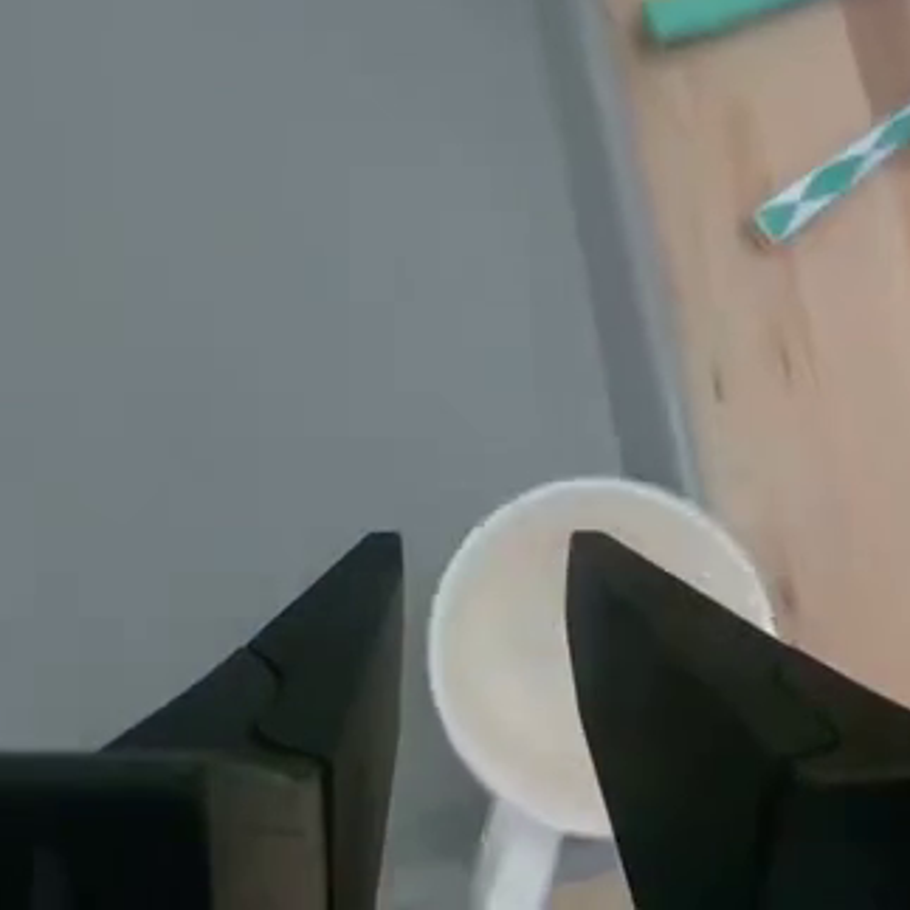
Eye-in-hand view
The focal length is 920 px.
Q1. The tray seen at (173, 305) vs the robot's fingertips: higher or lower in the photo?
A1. Higher.

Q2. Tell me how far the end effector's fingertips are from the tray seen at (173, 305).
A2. 26.8 centimetres.

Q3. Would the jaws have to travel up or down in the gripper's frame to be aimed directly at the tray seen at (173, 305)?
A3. Down.

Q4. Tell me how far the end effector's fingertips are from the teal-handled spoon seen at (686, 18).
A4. 32.2 centimetres.

